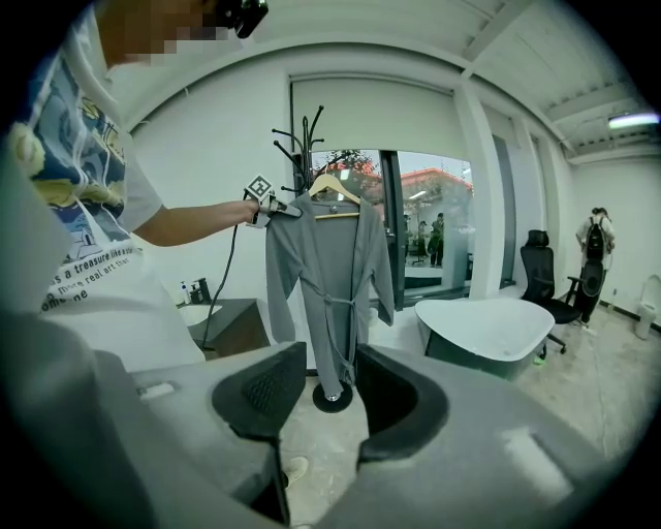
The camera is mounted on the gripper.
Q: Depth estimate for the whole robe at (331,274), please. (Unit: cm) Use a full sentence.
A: The whole robe at (331,274) sits 59.6 cm from the camera.
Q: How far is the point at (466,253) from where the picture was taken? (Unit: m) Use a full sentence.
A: The estimated depth of the point at (466,253) from the camera is 1.306 m.
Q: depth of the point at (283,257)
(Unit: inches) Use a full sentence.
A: The point at (283,257) has a depth from the camera of 20.4 in.
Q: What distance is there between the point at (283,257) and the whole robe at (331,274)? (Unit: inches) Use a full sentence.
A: Between the point at (283,257) and the whole robe at (331,274), the distance is 7.5 in.
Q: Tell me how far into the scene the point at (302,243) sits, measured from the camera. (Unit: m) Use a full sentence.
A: The camera is separated from the point at (302,243) by 0.523 m.
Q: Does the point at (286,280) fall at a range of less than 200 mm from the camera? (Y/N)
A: N
